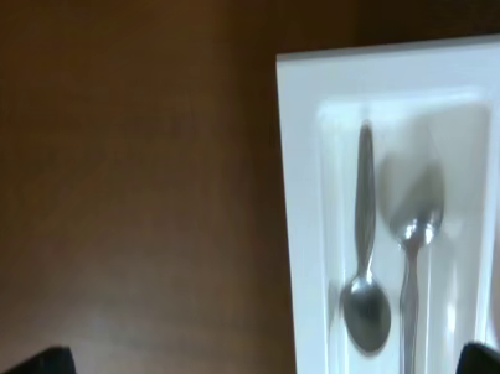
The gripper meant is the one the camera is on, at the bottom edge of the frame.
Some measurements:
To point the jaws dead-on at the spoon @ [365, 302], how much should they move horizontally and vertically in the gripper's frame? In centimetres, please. right 5.9 / down 8.2
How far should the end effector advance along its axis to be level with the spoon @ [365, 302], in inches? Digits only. 5.2
